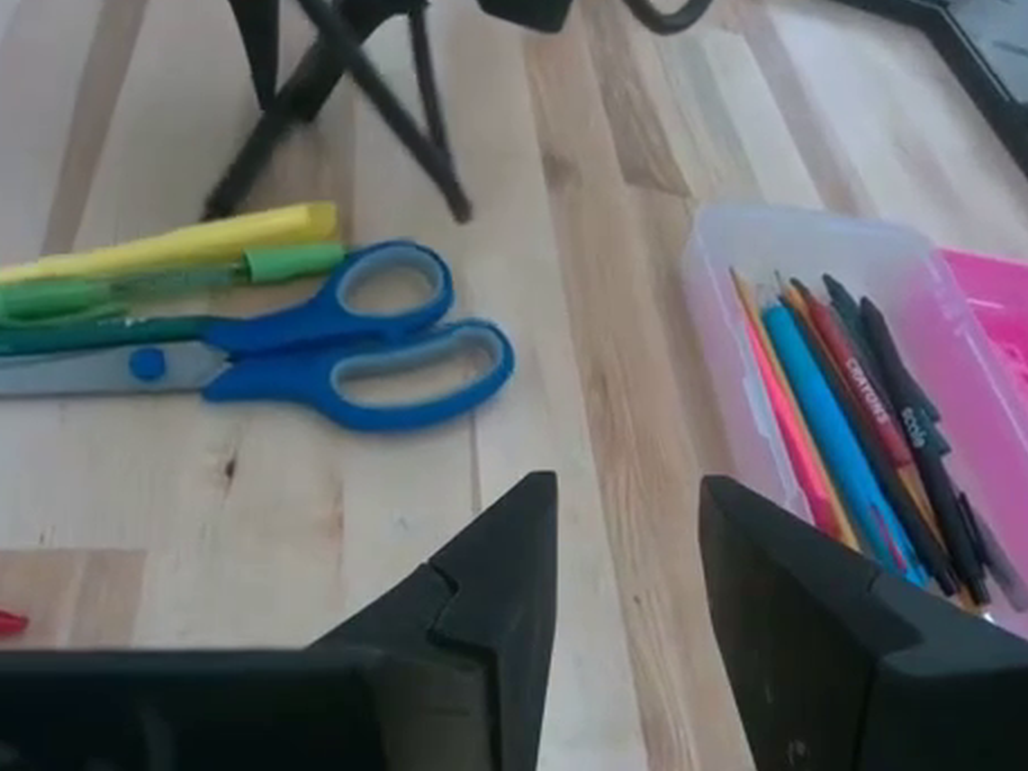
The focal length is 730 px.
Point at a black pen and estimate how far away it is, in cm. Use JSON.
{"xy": [871, 322], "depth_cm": 34.0}
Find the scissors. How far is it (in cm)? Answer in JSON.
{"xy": [282, 356], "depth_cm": 23.6}
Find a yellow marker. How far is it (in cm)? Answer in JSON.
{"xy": [212, 243], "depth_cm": 25.1}
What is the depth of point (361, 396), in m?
0.245
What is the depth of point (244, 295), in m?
0.252
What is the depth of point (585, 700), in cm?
21.6
